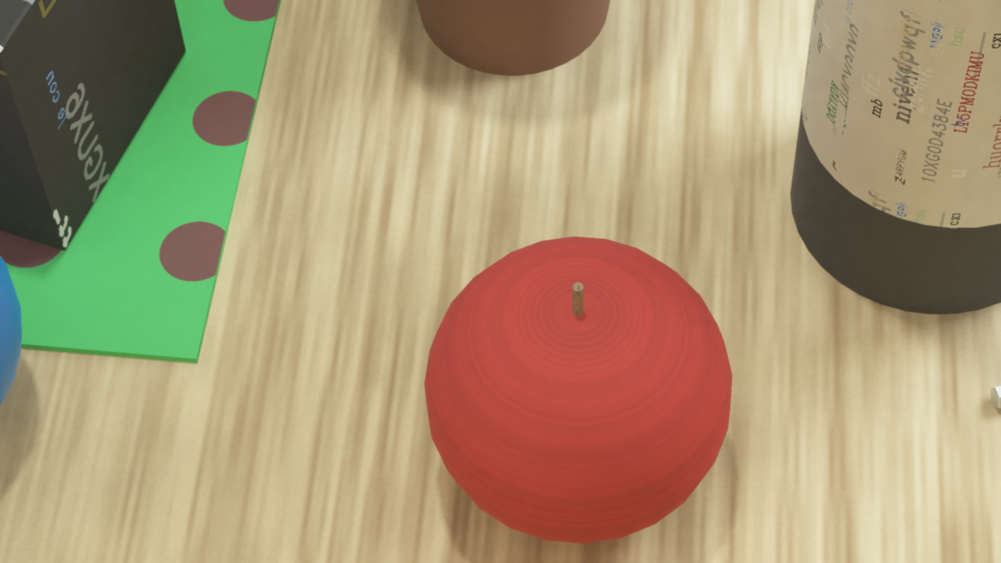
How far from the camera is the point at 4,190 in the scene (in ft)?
1.972

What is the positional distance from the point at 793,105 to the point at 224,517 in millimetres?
203

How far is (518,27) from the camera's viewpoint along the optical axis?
629 mm

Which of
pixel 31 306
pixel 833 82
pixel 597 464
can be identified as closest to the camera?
pixel 597 464

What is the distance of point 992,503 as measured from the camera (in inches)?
22.30

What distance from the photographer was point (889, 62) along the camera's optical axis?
1.726 ft

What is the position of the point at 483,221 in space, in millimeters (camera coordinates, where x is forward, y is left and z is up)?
(621, 5, 17)

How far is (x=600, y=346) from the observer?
516 millimetres

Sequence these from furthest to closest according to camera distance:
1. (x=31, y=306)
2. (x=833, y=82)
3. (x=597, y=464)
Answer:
(x=31, y=306), (x=833, y=82), (x=597, y=464)

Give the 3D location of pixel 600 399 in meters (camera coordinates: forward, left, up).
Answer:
(0.512, -0.023, -0.027)

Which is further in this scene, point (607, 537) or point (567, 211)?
point (567, 211)

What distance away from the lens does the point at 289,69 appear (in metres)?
0.654

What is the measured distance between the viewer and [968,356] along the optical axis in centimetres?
59.1

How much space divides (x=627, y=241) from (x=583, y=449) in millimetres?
115

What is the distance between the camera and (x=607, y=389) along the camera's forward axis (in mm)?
513

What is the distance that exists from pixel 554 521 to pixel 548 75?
17.0 centimetres

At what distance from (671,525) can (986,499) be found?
8.1 centimetres

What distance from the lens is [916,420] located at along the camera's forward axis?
58.1 centimetres

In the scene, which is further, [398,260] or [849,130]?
[398,260]

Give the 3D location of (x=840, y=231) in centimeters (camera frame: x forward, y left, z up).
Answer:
(59.0, -9.0, 1.3)

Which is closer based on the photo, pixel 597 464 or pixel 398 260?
pixel 597 464

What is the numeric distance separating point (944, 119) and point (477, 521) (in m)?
0.154

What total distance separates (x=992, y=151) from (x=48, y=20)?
0.238 metres
